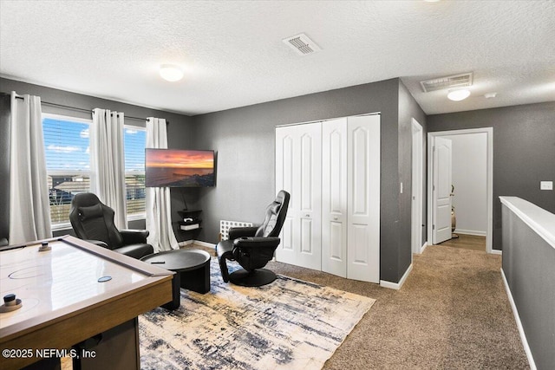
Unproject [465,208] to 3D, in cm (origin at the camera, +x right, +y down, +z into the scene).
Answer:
(437, 54, 636)

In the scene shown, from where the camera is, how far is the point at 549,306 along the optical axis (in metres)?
1.55

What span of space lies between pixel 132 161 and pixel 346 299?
12.9ft

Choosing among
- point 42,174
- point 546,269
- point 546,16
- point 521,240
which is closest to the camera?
point 546,269

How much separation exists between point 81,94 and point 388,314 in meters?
4.78

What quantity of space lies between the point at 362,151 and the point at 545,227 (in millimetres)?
2073

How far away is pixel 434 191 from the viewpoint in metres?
5.12

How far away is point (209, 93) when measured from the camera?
3932 millimetres

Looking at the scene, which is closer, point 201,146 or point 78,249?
point 78,249

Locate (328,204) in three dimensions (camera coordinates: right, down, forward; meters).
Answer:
(0.69, 0.27, 3.74)

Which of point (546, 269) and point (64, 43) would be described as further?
point (64, 43)

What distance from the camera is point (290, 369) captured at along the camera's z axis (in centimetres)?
190

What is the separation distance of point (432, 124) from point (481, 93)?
132 cm

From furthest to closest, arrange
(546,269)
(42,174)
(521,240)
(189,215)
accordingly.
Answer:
(189,215) → (42,174) → (521,240) → (546,269)

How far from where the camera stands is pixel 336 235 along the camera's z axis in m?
3.69

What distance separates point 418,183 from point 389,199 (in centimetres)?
170

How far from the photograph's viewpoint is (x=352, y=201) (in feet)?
11.6

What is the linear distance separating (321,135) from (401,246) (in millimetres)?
1758

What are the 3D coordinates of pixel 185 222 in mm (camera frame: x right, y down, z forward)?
(-1743, 704, 5160)

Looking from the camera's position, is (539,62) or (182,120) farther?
(182,120)

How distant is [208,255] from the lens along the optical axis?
3.23 meters

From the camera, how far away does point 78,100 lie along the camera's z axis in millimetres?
3852

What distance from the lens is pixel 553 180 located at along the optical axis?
4219 mm
